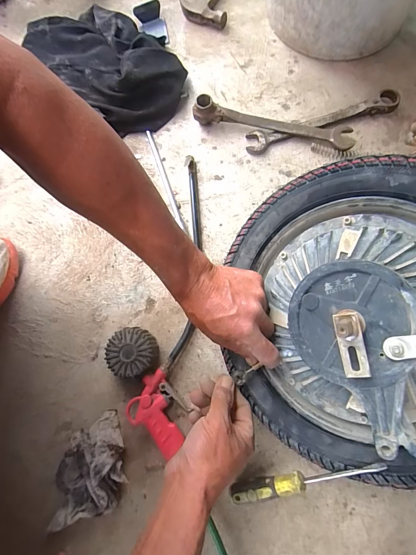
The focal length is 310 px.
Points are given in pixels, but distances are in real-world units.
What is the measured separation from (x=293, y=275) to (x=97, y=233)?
0.351 meters

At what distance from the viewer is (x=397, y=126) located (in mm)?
548

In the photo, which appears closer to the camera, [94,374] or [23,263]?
[94,374]

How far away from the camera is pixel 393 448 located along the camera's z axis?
28.2 centimetres

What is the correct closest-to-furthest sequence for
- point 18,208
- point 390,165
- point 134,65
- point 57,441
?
point 390,165 < point 57,441 < point 134,65 < point 18,208

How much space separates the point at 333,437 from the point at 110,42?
29.21 inches

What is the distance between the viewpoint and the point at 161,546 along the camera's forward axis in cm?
27.7

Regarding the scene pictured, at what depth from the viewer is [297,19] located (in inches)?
20.98

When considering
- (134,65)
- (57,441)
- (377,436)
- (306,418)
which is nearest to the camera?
(377,436)

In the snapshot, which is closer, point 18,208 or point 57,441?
point 57,441

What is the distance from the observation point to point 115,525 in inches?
17.08

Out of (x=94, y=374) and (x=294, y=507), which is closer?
(x=294, y=507)

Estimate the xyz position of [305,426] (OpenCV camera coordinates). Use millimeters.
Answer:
(116, 175, 372)

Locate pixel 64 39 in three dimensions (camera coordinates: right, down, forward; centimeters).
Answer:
(-27.5, -46.0, 58.7)

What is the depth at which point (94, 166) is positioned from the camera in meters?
0.253

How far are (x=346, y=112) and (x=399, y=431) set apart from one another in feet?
1.644

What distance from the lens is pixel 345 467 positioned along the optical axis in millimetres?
349

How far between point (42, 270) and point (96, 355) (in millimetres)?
184

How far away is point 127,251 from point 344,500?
0.474m

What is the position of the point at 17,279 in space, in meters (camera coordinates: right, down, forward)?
(-0.327, 0.002, 0.545)

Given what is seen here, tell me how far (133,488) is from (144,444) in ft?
0.181

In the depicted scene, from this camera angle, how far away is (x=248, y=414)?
0.373 metres

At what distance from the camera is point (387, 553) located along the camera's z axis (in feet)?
1.321
